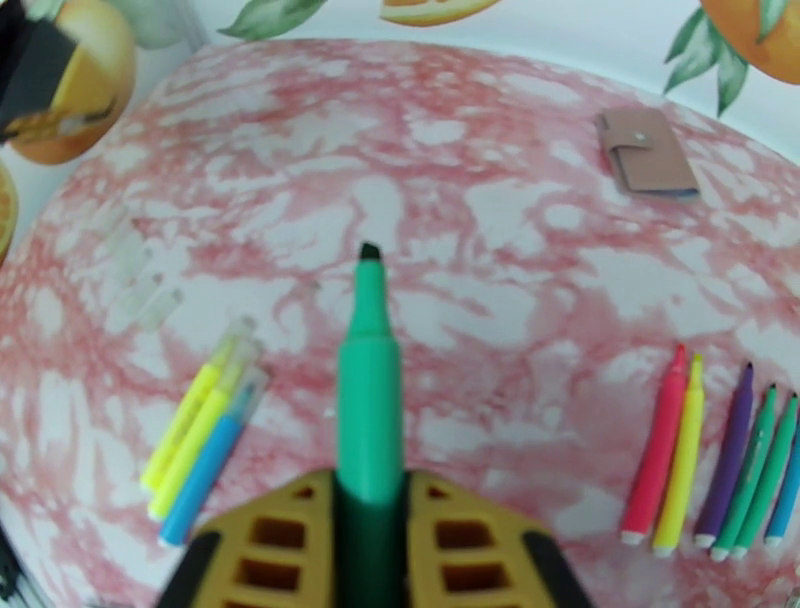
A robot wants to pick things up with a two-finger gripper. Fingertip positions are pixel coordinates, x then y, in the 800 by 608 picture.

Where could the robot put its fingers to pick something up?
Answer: [[632, 439], [704, 451]]

